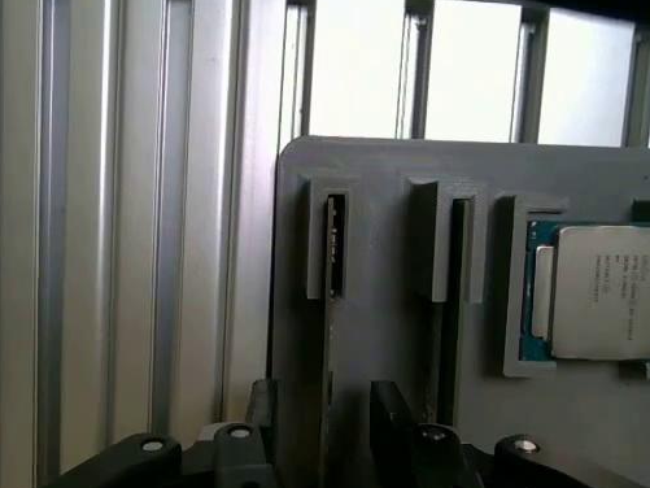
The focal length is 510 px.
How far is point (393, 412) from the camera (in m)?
0.12
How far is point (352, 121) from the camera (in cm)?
17.2
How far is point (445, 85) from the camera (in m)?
0.17
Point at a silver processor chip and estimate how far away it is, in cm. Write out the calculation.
Position in the image: (614, 270)
Endpoints: (608, 359), (616, 227)
Span in the image = √((616 - 608)² + (359 - 227)²) = 132 px
True span ≈ 4.2 cm
Distance = focal length · true span / span in the image = 510 · 4.2 / 132 = 16.2 cm
